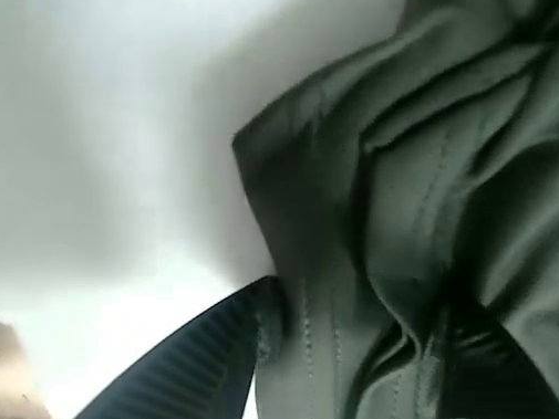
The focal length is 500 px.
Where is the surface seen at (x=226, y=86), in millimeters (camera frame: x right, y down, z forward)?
(-10, -24, 99)

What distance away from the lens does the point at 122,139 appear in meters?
0.104

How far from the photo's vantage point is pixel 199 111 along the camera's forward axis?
101mm

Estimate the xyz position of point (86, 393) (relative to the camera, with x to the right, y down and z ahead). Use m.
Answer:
(-0.050, 0.047, 0.131)

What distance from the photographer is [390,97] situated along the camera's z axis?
0.323ft

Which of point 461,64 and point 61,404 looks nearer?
point 461,64

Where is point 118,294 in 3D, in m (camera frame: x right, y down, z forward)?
(-0.037, 0.020, 0.119)

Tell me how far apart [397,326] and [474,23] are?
2.67 inches

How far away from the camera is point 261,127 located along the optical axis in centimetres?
10.2

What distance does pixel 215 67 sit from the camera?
0.320ft

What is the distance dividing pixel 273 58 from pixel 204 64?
13 millimetres

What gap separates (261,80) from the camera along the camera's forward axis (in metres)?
0.098

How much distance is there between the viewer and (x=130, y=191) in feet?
0.355

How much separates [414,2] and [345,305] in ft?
0.216

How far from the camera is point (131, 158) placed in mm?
105

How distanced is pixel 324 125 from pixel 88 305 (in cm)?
7.0

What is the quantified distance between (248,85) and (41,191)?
0.163 feet

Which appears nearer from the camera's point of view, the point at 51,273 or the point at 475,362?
the point at 475,362

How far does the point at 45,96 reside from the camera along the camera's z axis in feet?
0.332

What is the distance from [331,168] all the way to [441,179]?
23 mm
